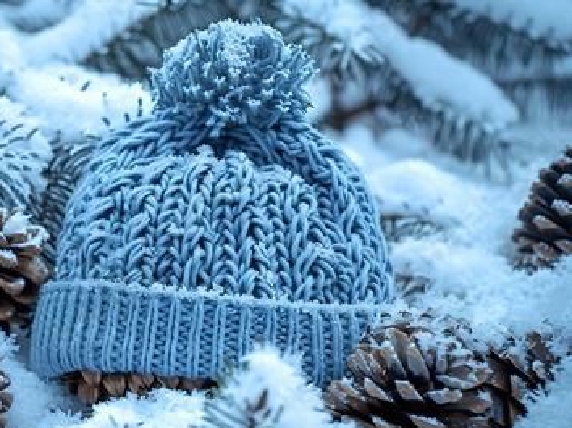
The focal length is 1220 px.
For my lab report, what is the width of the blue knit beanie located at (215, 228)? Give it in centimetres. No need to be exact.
Probably around 23 cm.
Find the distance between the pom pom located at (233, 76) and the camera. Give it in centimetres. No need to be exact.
About 75 cm from the camera.
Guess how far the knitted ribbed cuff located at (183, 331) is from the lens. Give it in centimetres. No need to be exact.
That's 73 cm.
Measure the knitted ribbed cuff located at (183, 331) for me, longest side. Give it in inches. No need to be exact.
Around 8 in, longest side.
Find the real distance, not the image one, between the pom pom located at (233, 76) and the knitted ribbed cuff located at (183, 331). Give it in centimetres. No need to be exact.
Close to 16 cm.
